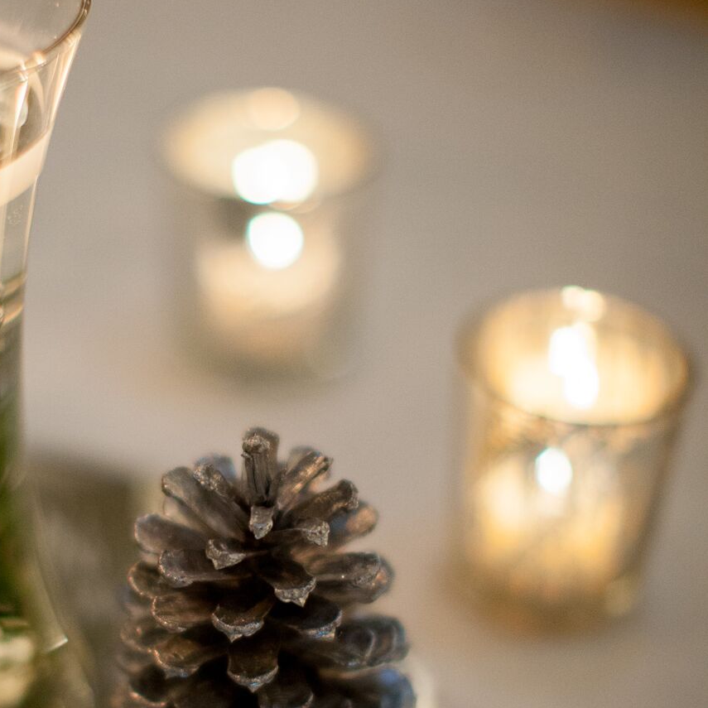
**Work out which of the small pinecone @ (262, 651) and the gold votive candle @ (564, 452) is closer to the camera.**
The small pinecone is closest.

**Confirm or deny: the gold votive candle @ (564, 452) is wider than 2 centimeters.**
yes

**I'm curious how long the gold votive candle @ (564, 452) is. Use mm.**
89 millimeters or so.

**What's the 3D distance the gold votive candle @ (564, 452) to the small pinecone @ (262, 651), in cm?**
Roughly 13.7 centimeters in a straight line.

